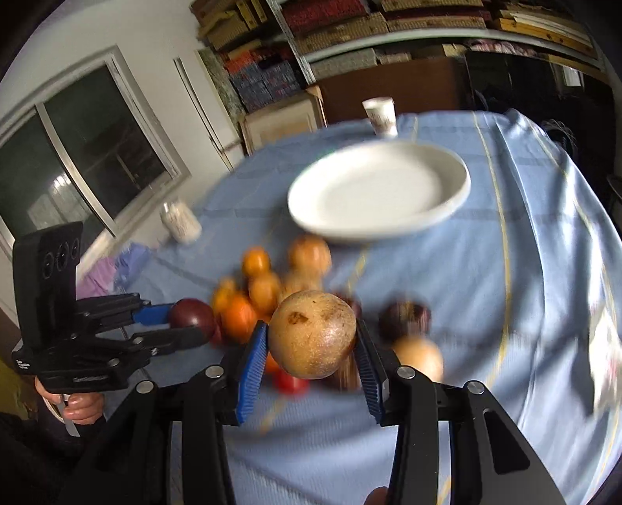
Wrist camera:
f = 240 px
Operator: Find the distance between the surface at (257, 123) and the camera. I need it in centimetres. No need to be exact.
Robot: ~147 cm.
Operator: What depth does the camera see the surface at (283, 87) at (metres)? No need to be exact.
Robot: ~1.35 m.
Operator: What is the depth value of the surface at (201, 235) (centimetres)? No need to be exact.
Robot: ~46 cm.
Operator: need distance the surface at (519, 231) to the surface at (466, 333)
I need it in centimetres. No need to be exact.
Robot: ~14 cm.
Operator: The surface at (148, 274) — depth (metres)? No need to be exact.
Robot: ~0.44 m.
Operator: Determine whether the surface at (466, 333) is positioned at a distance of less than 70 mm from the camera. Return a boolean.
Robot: False
